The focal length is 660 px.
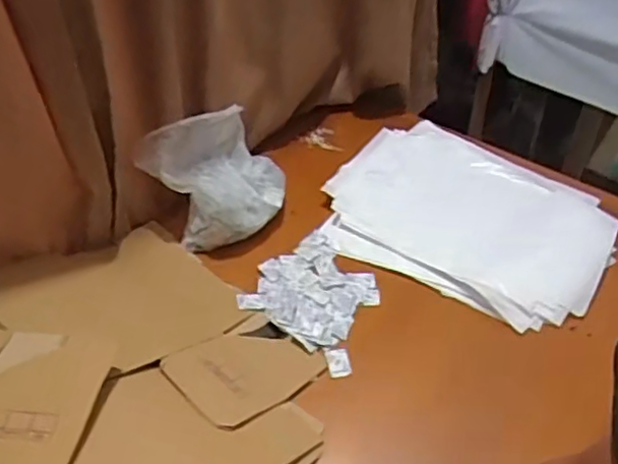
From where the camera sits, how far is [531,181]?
3.730ft

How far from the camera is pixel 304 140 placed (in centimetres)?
127.2

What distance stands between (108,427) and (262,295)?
1.047 ft

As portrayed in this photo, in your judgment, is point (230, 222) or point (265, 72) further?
point (265, 72)

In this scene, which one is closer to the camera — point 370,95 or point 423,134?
point 423,134

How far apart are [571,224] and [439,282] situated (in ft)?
0.832

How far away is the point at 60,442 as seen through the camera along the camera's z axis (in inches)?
26.96

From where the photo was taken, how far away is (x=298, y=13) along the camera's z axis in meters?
1.171

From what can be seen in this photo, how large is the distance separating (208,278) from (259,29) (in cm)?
43.2

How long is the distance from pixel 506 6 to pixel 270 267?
815 millimetres

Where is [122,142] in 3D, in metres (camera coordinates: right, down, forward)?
(-0.280, -0.133, 0.993)

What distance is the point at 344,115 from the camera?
1318 millimetres

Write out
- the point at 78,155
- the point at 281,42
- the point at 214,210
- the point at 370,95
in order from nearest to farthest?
the point at 78,155 < the point at 214,210 < the point at 281,42 < the point at 370,95

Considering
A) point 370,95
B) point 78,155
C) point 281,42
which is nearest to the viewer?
point 78,155

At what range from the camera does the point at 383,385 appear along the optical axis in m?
0.898

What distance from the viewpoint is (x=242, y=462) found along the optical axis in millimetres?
757

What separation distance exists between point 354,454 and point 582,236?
517 millimetres

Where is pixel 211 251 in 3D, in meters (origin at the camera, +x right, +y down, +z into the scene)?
(-0.153, 0.031, 1.048)

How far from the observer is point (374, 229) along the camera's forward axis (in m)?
1.047

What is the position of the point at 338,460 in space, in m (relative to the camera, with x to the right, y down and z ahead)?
(0.036, 0.275, 0.800)

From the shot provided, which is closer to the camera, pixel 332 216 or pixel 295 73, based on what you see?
pixel 332 216

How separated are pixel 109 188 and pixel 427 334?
1.646 feet

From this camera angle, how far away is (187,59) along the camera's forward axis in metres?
1.136
